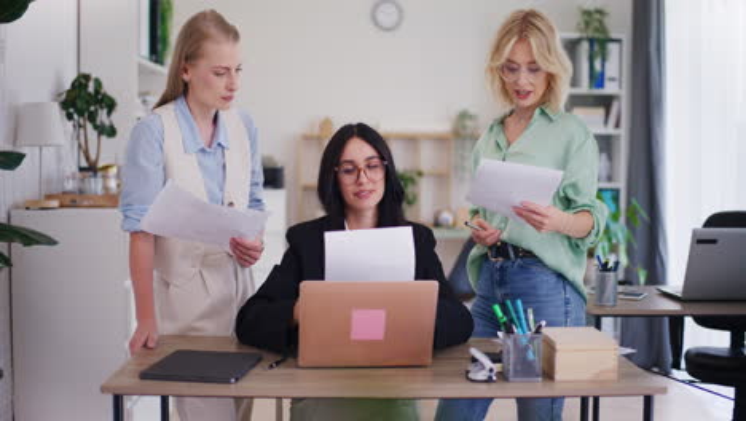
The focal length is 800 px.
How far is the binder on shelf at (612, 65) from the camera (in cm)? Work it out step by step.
Edges: (613, 40), (612, 89)
True size: about 31.4 cm
Apparent size = sqrt((613 - 612)^2 + (89 - 40)^2) = 49 px
Depth = focal length * true size / apparent size = 800 * 31.4 / 49 = 512.7 cm
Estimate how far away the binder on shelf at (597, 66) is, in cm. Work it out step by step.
Edges: (598, 38), (595, 88)
True size: about 32.3 cm
Apparent size = sqrt((598 - 595)^2 + (88 - 38)^2) = 50 px
Depth = focal length * true size / apparent size = 800 * 32.3 / 50 = 516.8 cm
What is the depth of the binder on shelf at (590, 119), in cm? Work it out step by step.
Edges: (571, 112), (605, 112)
True size: about 22.2 cm
Apparent size = 605 - 571 = 34 px
Depth = focal length * true size / apparent size = 800 * 22.2 / 34 = 522.4 cm
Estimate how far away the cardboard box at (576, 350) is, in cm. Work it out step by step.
Edges: (542, 353), (619, 353)
True size: about 14.9 cm
Apparent size = 619 - 542 = 77 px
Depth = focal length * true size / apparent size = 800 * 14.9 / 77 = 154.8 cm
